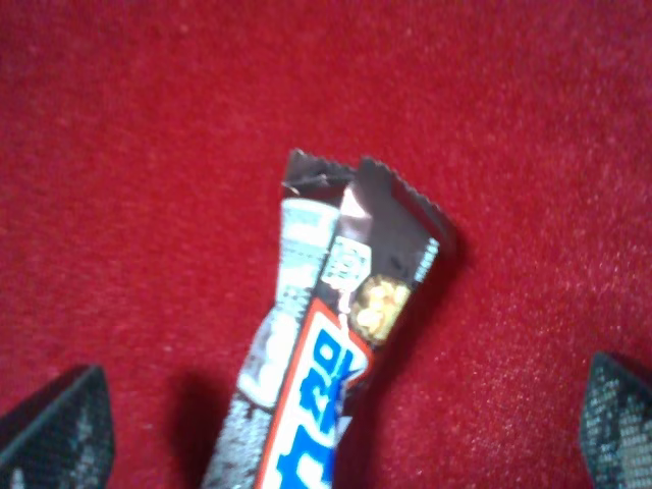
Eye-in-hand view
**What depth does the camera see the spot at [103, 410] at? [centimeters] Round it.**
around 12 centimeters

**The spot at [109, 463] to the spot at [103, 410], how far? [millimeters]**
around 10 millimeters

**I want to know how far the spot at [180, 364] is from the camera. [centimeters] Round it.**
around 15 centimeters

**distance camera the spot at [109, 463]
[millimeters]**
around 122 millimeters

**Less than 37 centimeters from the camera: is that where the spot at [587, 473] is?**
yes

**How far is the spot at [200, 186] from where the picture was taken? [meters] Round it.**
around 0.15 meters

